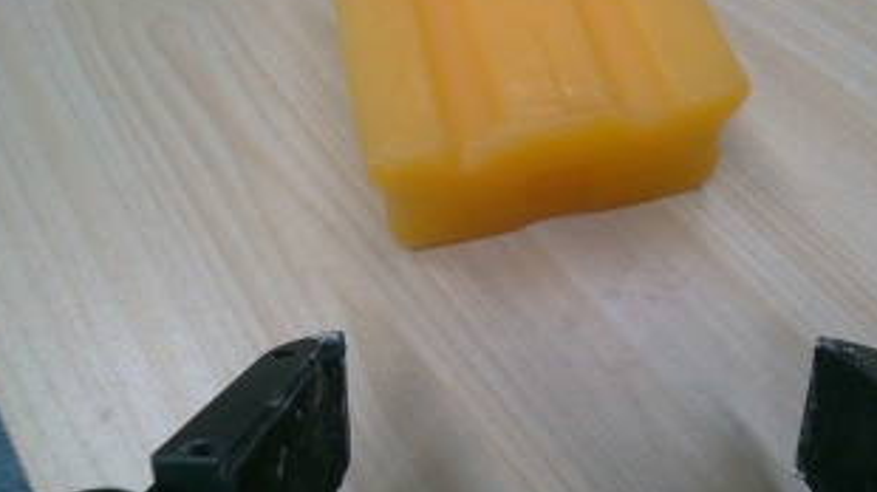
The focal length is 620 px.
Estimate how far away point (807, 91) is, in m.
0.150
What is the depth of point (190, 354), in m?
0.128
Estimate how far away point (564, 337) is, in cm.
12.8
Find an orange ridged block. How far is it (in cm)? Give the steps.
Location: (550, 94)
Edge pixels: (358, 118), (739, 67)
Apparent size = √((739 - 358)² + (118 - 67)²) = 384 px
True size ≈ 7.2 cm
Depth = focal length · true size / apparent size = 620 · 7.2 / 384 = 11.6 cm
